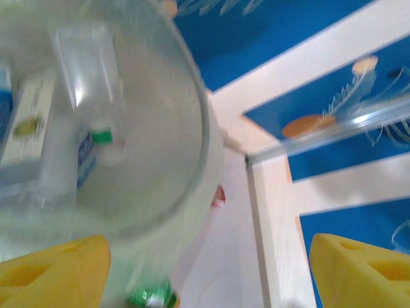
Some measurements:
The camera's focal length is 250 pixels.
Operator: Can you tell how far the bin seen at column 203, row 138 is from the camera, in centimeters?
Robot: 26.1
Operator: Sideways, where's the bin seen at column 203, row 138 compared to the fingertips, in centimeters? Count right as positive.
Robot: -0.4
